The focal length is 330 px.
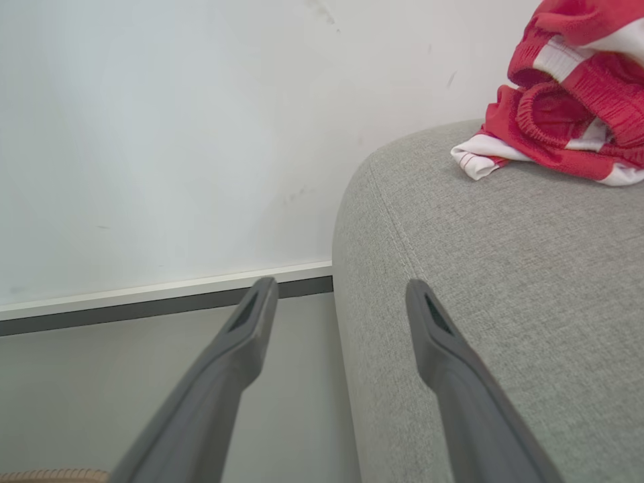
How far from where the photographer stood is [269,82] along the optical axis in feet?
1.351

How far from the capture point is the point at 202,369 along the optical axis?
7.4 cm

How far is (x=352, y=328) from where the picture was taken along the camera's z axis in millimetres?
228

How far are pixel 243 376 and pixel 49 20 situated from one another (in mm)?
467

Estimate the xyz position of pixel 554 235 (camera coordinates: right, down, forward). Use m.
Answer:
(0.115, -0.003, 0.153)

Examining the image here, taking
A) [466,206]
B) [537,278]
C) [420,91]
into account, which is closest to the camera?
[537,278]

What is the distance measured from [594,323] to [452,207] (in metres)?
0.102

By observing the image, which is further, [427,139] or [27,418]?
[27,418]

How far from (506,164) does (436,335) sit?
0.582 feet

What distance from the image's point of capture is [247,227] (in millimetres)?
526

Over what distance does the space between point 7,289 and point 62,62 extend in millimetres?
405

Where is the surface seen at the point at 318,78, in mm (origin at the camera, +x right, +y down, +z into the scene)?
(-3, -198, 412)

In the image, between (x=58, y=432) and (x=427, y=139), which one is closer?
(x=427, y=139)

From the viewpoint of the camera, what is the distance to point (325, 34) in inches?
15.24

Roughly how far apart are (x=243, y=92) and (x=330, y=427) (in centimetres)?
44.2

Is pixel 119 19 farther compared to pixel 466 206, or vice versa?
pixel 119 19

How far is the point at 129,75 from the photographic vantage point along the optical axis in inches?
15.64

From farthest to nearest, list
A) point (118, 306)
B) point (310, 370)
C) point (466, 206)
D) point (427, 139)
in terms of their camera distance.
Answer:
point (118, 306) > point (310, 370) > point (427, 139) > point (466, 206)

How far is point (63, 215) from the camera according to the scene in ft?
1.603

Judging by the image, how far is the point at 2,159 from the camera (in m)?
0.437

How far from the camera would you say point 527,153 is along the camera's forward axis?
19.4cm

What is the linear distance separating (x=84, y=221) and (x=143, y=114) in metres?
0.195

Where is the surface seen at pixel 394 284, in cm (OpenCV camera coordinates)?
(4.2, 2.5, 18.8)
